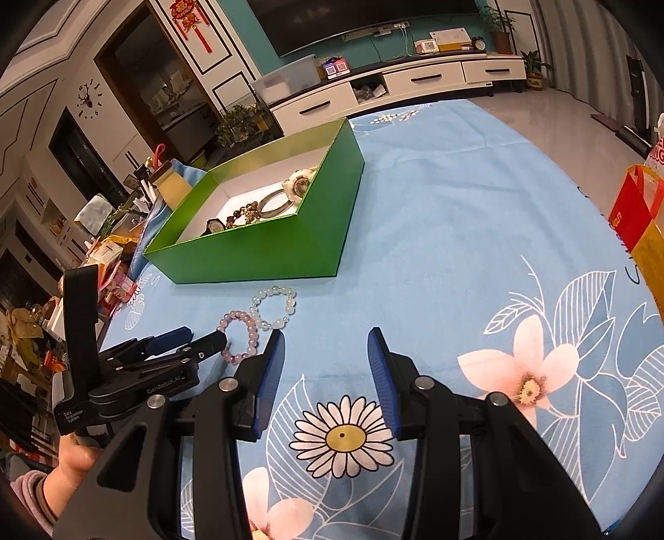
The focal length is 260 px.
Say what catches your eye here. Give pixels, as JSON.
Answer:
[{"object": "clear bracelet", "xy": [289, 308]}, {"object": "pink bracelet", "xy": [239, 316]}]

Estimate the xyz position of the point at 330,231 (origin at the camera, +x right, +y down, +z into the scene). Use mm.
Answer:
(2, -34, 221)

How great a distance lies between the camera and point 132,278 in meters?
0.44

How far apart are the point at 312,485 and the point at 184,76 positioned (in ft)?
14.84

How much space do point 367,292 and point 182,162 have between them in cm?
324.4

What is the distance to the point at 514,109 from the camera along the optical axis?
113.6 cm

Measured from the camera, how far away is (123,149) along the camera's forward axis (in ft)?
6.33

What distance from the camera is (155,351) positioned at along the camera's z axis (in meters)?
0.20

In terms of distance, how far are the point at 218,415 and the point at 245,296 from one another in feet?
0.68

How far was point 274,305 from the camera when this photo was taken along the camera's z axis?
234mm

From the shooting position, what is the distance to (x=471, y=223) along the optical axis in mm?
202

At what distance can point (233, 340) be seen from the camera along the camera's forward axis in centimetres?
22.7

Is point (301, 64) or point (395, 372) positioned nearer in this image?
point (395, 372)

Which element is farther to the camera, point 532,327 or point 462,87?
point 462,87

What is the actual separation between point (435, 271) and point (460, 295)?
0.096ft

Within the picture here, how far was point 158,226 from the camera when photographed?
47.5 centimetres

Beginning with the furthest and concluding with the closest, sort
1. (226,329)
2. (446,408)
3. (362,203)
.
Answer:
(362,203) → (226,329) → (446,408)

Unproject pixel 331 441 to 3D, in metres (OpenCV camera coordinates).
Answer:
(0.002, 0.111, 0.139)
